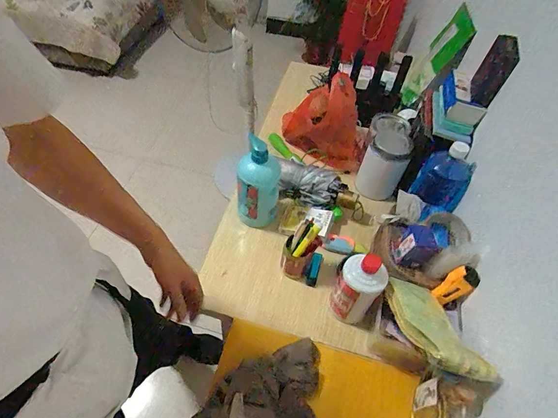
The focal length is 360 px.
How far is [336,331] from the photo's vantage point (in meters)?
0.753

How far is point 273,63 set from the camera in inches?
56.91

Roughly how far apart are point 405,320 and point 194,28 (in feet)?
4.236

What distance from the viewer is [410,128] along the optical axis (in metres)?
0.941

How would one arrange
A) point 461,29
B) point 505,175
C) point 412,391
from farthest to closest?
point 461,29
point 505,175
point 412,391

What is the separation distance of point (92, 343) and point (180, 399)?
108.3 centimetres

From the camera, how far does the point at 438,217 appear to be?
76.4 centimetres

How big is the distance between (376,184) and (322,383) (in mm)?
522

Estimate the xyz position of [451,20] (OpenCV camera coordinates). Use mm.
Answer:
(458, -506, 1005)

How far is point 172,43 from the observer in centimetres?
137.5

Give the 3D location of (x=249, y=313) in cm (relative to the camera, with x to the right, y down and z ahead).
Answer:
(-6.7, 23.3, 78.9)

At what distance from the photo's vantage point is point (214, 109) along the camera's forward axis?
1646 mm

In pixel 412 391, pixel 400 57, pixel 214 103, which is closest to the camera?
pixel 412 391

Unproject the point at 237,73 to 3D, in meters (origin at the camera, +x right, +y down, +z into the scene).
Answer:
(-0.181, -0.585, 1.534)

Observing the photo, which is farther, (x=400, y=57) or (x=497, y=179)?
(x=400, y=57)

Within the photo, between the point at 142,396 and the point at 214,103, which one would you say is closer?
the point at 142,396

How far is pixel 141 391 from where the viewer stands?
4.139 ft

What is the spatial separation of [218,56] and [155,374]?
1276 millimetres

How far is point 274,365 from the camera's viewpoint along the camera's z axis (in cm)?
65.8

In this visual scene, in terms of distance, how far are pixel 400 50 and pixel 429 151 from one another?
1.756ft

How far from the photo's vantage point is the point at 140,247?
55.3 centimetres

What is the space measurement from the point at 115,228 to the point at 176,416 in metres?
1.026

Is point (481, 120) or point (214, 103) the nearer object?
point (481, 120)
